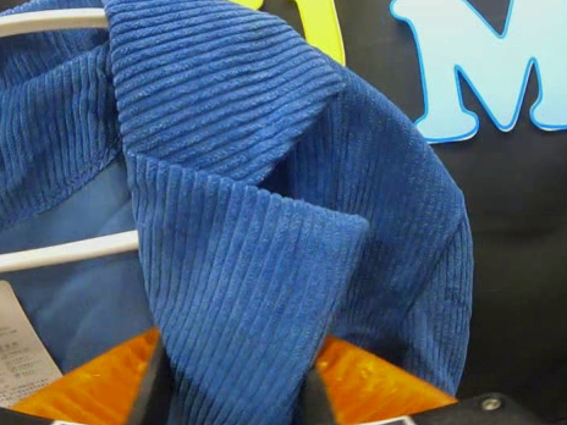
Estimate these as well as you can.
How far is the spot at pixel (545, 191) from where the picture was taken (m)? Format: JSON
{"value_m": 0.554}
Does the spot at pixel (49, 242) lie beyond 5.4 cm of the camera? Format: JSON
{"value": true}
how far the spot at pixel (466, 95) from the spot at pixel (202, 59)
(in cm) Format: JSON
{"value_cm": 59.7}
